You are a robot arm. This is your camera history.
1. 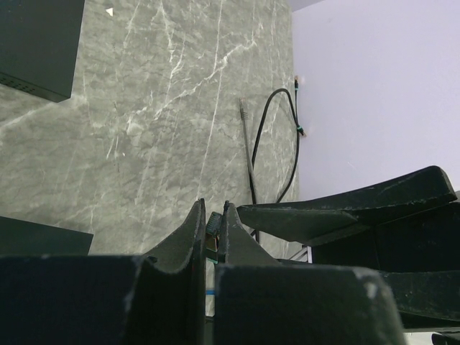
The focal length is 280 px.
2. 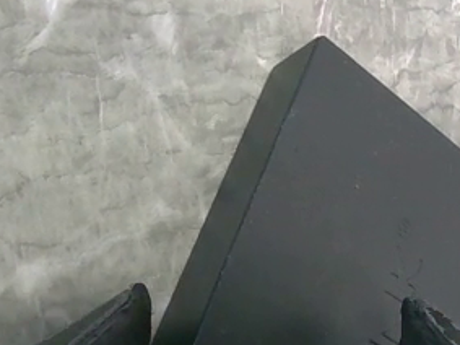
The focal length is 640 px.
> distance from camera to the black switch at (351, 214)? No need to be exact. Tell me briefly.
Roughly 16 centimetres from the viewpoint.
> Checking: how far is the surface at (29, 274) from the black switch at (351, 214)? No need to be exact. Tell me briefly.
~8 centimetres
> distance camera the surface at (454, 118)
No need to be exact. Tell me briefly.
Looks like 23 centimetres.
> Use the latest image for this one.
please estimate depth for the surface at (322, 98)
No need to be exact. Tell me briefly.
Around 16 centimetres.
